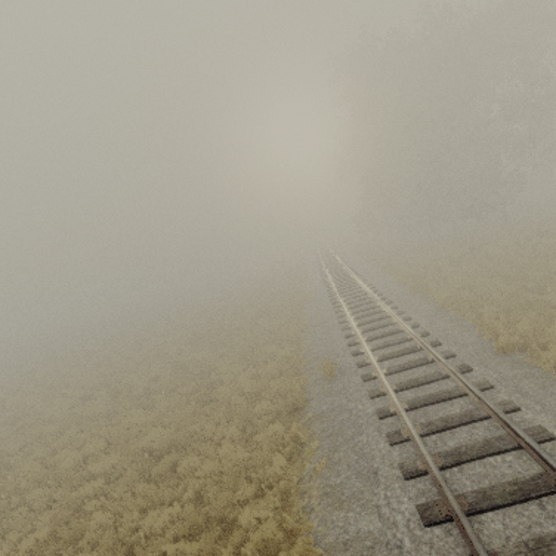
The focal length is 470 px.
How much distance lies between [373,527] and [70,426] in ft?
46.5

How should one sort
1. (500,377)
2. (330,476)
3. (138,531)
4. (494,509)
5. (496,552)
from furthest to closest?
(500,377)
(138,531)
(330,476)
(494,509)
(496,552)

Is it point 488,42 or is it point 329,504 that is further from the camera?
point 488,42

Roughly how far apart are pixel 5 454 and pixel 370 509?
14683mm

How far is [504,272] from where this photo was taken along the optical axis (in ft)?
71.0

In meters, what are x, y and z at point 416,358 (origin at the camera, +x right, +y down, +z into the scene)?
(3.82, 2.24, 12.60)

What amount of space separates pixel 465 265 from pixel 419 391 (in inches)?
668

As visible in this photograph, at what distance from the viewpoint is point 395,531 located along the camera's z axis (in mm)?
6139

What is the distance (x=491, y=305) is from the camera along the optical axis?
16.0 meters

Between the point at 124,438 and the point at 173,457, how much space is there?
3.45 metres

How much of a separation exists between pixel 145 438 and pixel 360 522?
28.1 ft

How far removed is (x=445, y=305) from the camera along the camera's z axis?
56.8ft

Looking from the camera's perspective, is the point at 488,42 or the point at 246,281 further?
the point at 246,281

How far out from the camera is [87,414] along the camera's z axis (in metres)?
18.2

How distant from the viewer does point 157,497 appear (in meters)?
9.89

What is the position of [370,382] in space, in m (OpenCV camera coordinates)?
(2.41, 2.73, 11.88)

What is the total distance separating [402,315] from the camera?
1766 cm

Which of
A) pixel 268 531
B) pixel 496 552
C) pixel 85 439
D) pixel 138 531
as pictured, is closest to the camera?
pixel 496 552

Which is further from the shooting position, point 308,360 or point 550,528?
point 308,360
